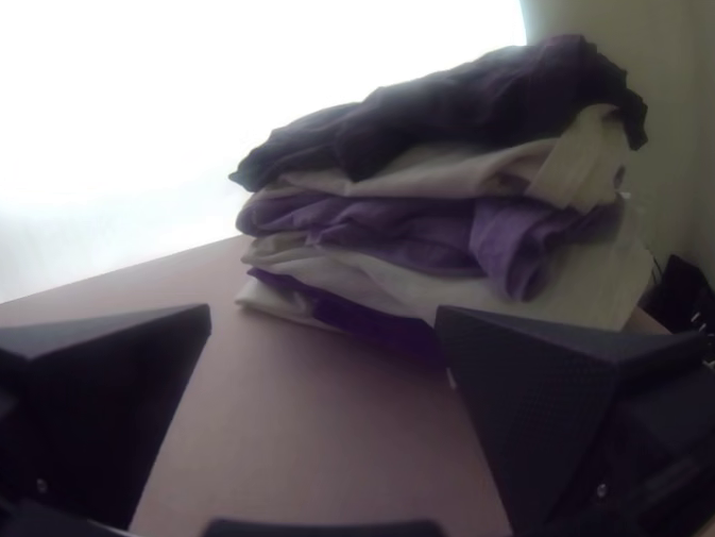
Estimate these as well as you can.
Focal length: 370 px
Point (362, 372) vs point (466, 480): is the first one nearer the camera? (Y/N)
N
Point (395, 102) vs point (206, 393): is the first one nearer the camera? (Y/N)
Y
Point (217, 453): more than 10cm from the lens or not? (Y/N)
Y
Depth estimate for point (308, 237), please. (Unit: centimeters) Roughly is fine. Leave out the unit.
26
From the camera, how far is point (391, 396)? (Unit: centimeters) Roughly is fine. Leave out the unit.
24
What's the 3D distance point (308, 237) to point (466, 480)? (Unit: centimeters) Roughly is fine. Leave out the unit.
19
